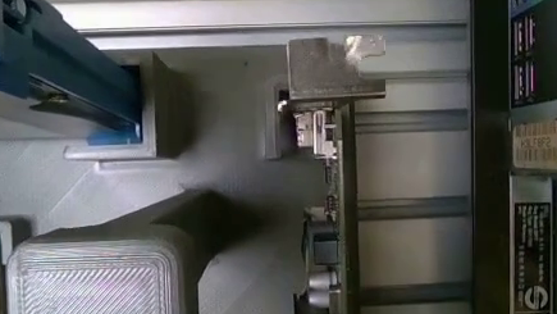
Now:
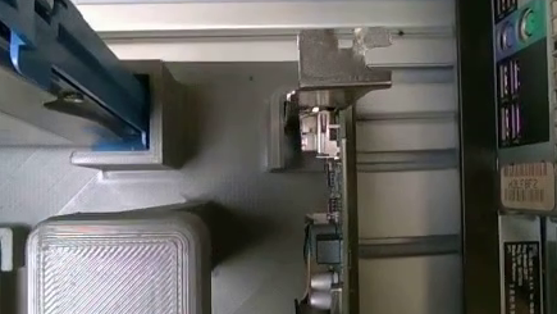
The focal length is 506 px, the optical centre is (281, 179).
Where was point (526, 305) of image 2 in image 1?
[536, 266]
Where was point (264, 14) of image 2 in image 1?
out of view
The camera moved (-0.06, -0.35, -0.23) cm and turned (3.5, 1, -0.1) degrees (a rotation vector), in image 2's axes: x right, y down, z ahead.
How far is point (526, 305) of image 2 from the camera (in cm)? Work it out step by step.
Match in image 1: (536, 266)
Lens distortion: small
Without the rotation = (536, 266) rotated by (-3.5, -1, 0.1) degrees = (528, 298)
Shift in y = 298 - 305 = -7 px, too small to triangulate
Depth ≈ 20.8 cm
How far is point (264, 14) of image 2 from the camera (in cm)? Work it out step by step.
Match in image 1: out of view, so can't triangulate
Depth ≈ 22.8 cm
